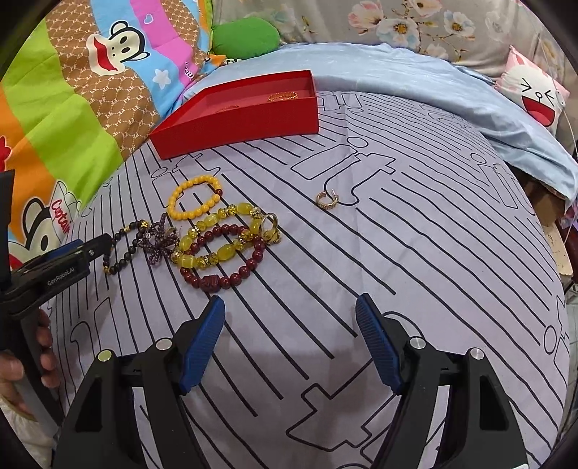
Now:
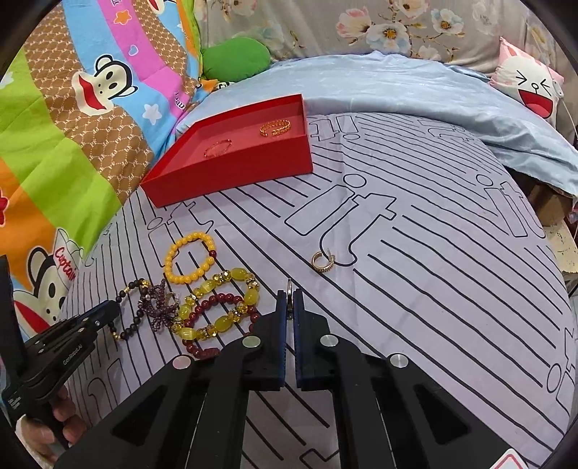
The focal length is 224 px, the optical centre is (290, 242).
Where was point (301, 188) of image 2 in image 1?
[306, 144]
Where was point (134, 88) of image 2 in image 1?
[146, 54]
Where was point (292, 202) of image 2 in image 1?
[298, 154]
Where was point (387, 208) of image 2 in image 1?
[387, 165]
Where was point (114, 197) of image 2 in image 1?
[117, 153]
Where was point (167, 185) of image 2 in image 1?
[175, 136]
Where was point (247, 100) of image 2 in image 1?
[256, 72]
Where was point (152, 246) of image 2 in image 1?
[155, 191]
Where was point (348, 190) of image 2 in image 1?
[351, 148]
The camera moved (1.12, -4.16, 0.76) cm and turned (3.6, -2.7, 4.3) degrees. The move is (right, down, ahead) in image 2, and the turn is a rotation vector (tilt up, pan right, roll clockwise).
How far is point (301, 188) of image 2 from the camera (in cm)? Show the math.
Match in image 1: (306, 144)
Lens distortion: too large to triangulate
Depth ≈ 24.2 cm
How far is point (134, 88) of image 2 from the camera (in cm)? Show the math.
Match in image 1: (146, 54)
Lens distortion: too large to triangulate
Depth ≈ 36.6 cm
